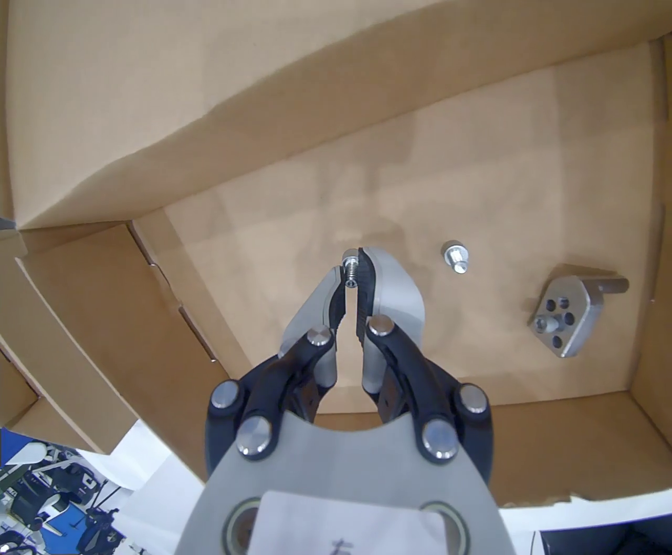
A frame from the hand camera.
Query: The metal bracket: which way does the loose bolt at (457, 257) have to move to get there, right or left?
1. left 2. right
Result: 2.
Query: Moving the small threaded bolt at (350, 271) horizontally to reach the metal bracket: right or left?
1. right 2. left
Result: 1.
